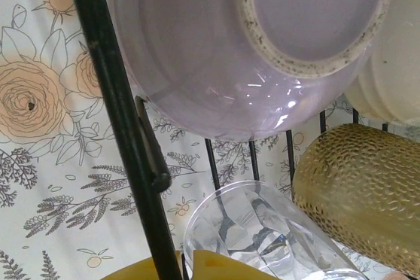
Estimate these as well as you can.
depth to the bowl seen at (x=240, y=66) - 9 centimetres
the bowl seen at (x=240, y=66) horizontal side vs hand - right
